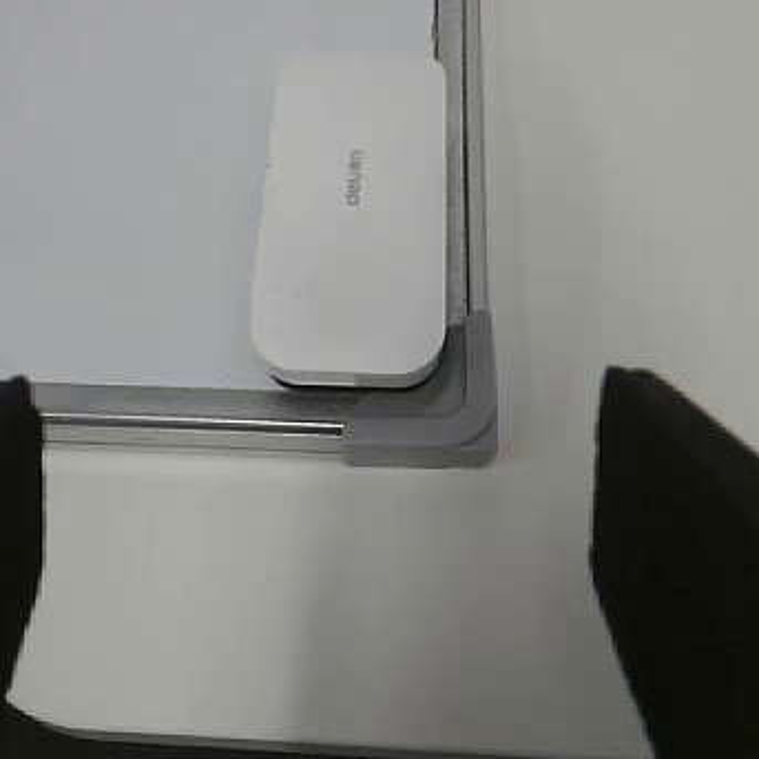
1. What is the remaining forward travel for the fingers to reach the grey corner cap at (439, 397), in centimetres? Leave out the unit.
17.9
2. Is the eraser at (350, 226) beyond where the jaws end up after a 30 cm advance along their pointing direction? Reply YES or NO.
NO.
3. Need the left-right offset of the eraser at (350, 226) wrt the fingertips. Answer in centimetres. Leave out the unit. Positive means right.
+1.6
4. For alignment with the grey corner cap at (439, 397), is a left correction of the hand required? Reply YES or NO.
NO.
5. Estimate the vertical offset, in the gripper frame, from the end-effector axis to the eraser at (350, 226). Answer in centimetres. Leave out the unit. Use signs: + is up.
-7.5
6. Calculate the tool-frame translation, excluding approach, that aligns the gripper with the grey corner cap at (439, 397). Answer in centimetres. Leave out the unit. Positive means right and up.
+4.1, -11.2
